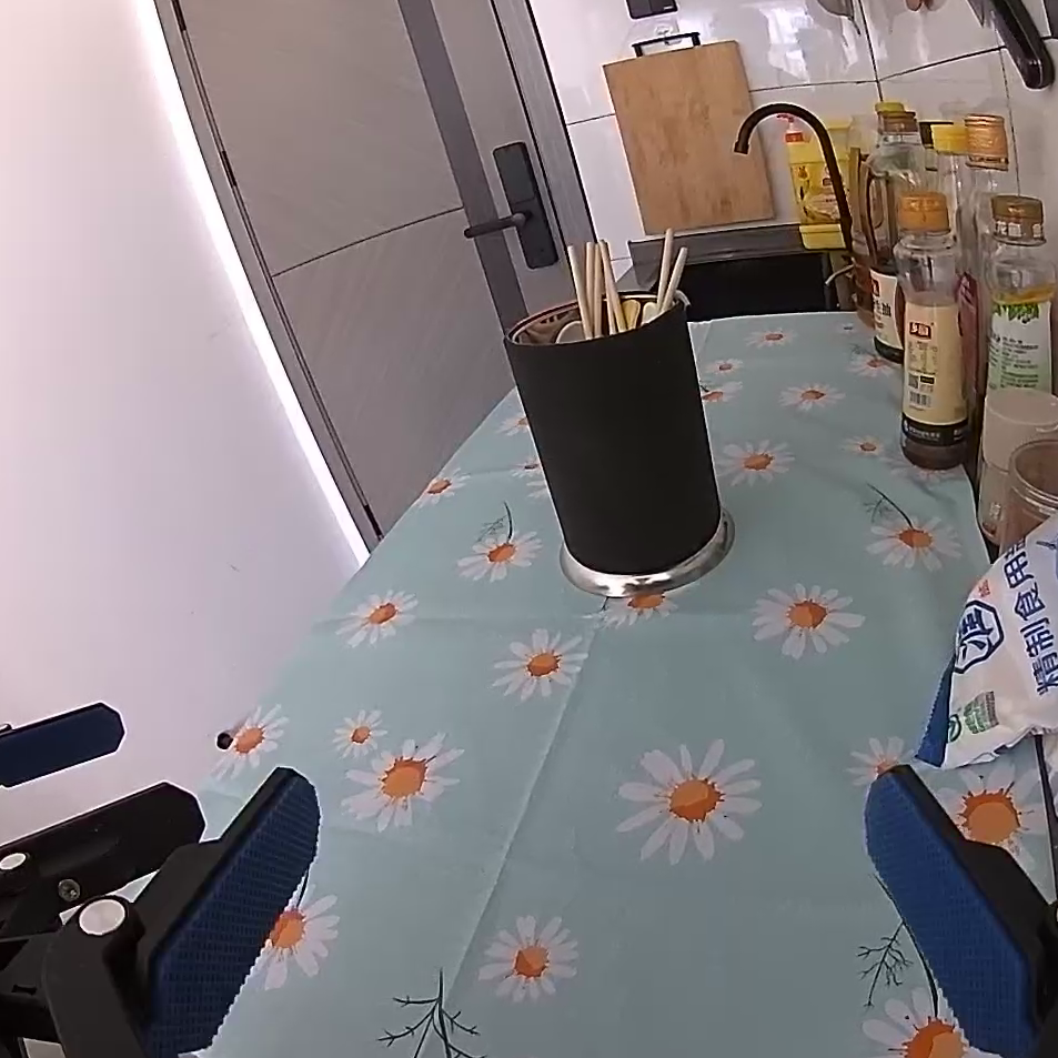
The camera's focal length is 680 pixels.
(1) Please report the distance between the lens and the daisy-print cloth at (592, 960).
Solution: 249 mm
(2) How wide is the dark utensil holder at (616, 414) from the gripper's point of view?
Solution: 102 mm
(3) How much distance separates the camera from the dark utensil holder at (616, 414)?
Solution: 367 mm
